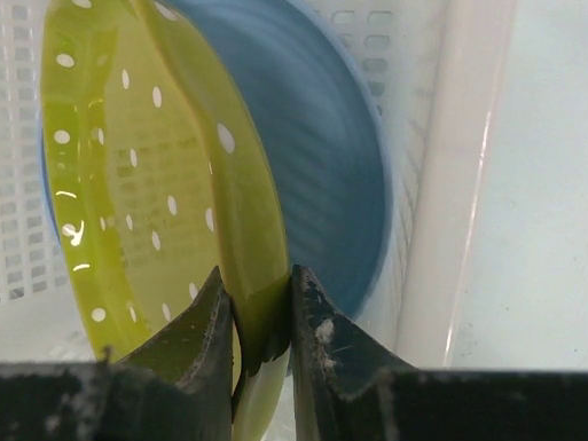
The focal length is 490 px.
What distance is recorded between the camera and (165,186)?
222 mm

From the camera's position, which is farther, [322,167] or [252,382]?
[322,167]

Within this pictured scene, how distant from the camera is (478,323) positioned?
0.736 ft

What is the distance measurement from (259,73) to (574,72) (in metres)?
0.12

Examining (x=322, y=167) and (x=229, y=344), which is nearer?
(x=229, y=344)

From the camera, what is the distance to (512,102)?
20.0cm

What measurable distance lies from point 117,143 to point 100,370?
21.2 cm

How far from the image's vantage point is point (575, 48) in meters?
0.19

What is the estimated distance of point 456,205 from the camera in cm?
11.6

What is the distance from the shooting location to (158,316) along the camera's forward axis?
9.58 inches

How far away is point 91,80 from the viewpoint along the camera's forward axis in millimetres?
221

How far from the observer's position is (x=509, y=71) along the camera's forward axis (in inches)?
7.81

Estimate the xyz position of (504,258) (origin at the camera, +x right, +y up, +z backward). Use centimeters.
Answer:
(8.9, -1.6, -21.4)

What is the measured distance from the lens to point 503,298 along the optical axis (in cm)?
21.8

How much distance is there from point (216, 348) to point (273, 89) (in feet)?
0.47

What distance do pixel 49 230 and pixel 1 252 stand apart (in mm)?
29

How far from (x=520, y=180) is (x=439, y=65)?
10.9 centimetres

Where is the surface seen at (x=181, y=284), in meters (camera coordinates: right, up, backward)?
(-0.053, -0.030, -0.229)

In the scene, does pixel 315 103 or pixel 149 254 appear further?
pixel 149 254

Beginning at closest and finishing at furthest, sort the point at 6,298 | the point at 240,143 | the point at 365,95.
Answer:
the point at 240,143 → the point at 365,95 → the point at 6,298

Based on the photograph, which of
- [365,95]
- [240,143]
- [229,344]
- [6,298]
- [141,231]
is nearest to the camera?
[229,344]

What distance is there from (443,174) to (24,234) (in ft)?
0.82

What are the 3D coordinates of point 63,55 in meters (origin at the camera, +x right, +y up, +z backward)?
(-0.103, 0.074, -0.213)
